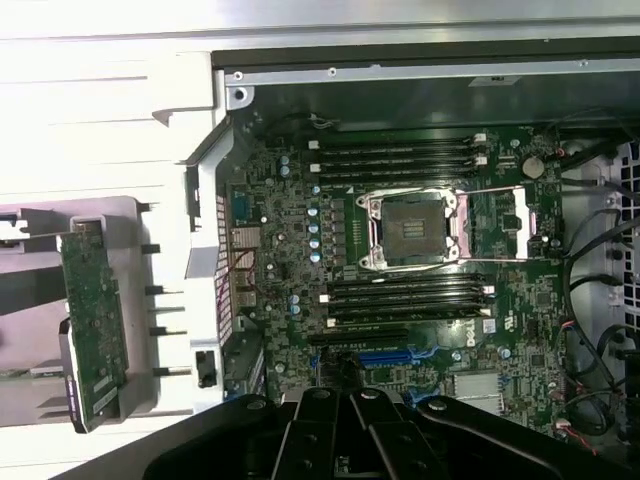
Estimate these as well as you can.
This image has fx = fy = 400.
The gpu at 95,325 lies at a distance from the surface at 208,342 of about 15.9 cm.
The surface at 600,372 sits 36.5 cm from the camera.
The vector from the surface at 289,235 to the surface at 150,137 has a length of 16.3 cm.
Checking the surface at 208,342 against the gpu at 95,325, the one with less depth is the surface at 208,342.
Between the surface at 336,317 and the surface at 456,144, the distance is 19.1 cm.
